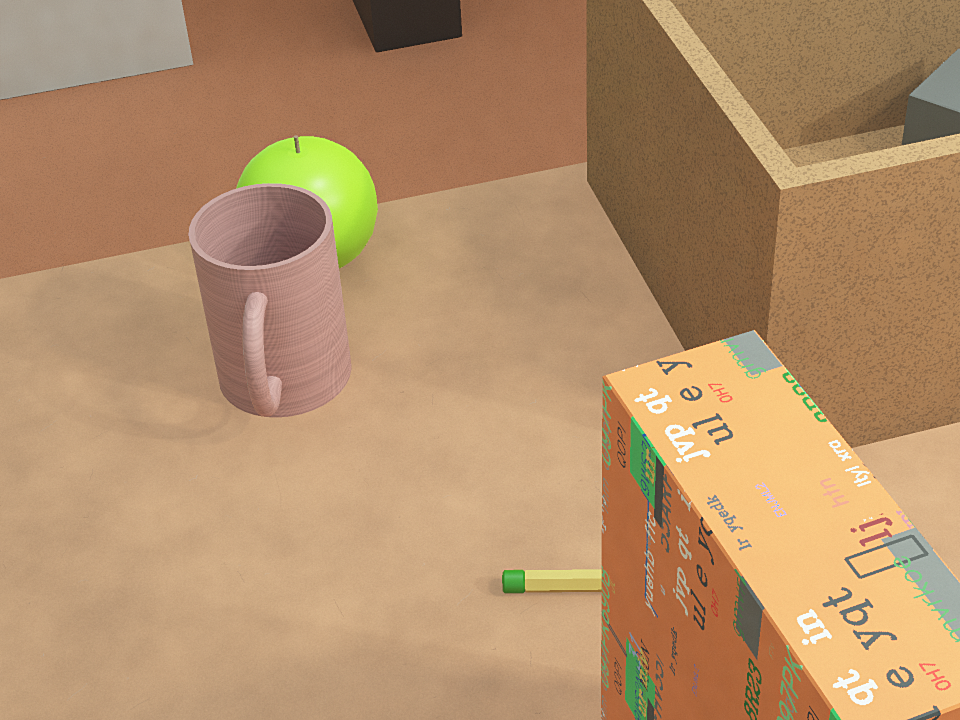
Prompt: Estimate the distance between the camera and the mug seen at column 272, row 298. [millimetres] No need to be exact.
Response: 798 millimetres.

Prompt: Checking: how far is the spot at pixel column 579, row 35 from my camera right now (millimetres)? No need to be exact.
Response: That's 2818 millimetres.

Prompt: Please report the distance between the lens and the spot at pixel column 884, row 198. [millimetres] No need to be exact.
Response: Around 713 millimetres.

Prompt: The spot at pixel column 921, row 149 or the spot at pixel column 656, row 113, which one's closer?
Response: That's the spot at pixel column 921, row 149.

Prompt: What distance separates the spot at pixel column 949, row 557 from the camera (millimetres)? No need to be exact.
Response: It's 759 millimetres away.

